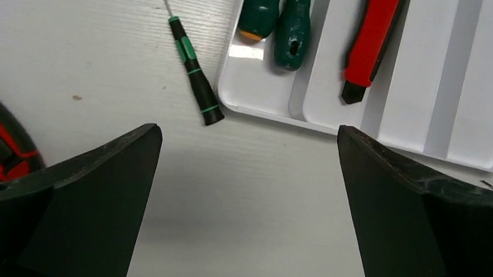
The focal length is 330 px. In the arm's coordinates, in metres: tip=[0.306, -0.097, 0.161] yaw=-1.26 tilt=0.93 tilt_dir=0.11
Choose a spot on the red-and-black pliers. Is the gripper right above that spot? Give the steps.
Red-and-black pliers: pixel (21, 159)
Where the gripper would land: (212, 118)
Error right in the picture: about -0.145 m
Error up in the picture: about -0.030 m
Picture right, in the arm's axes = (cos(yaw), sin(yaw)) = (cos(-1.26), sin(-1.26)) = (0.306, -0.952)
Picture up, in the arm's axes = (-sin(yaw), cos(yaw)) = (0.952, 0.306)
Move = error right * picture right + error up * picture up = -0.145 * (0.306, -0.952) + (-0.030) * (0.952, 0.306) = (-0.073, 0.129) m
New position = tip + move = (0.306, -0.097) + (-0.073, 0.129) = (0.233, 0.032) m
Length of the move = sqrt((-0.073)^2 + 0.129^2) = 0.148 m
Lined up (within 0.02 m)? 0.148 >= 0.02, so no
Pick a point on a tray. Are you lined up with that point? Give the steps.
Tray: pixel (446, 99)
Where the gripper would land: (212, 118)
Error right in the picture: about 0.240 m
Error up in the picture: about 0.018 m
Picture right, in the arm's axes = (cos(yaw), sin(yaw)) = (cos(-1.26), sin(-1.26)) = (0.306, -0.952)
Picture up, in the arm's axes = (-sin(yaw), cos(yaw)) = (0.952, 0.306)
Move = error right * picture right + error up * picture up = 0.240 * (0.306, -0.952) + 0.018 * (0.952, 0.306) = (0.091, -0.223) m
New position = tip + move = (0.306, -0.097) + (0.091, -0.223) = (0.397, -0.320) m
Length of the move = sqrt(0.091^2 + (-0.223)^2) = 0.241 m
Lined up (within 0.02 m)? 0.241 >= 0.02, so no
